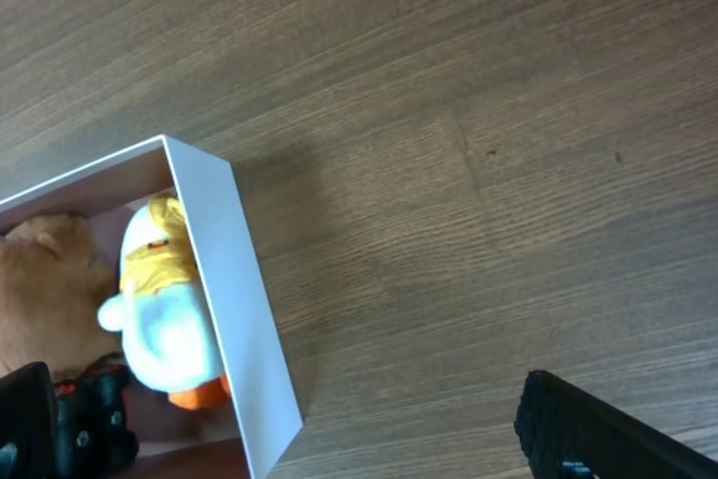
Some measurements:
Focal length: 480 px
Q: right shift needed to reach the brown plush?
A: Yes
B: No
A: B
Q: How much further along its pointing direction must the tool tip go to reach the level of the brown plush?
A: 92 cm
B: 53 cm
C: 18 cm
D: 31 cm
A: C
